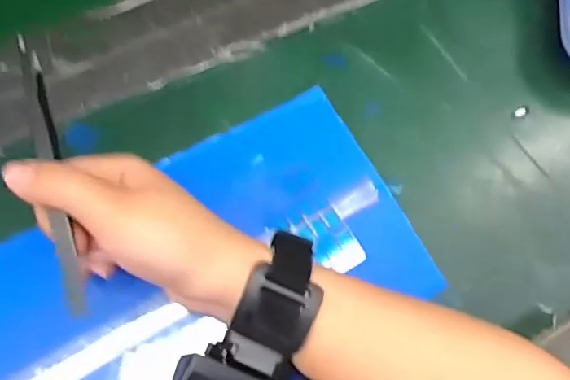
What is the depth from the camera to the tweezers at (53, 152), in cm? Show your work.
Edge pixels: (23, 36), (81, 311)
Real size parallel to the image plane ≈ 13.2 cm
Size in the image = sqrt((81 - 23)^2 + (311 - 36)^2) = 281 px
Focal length ≈ 500 px
Distance = focal length * real size / size in the image = 500 * 13.2 / 281 = 23.5 cm
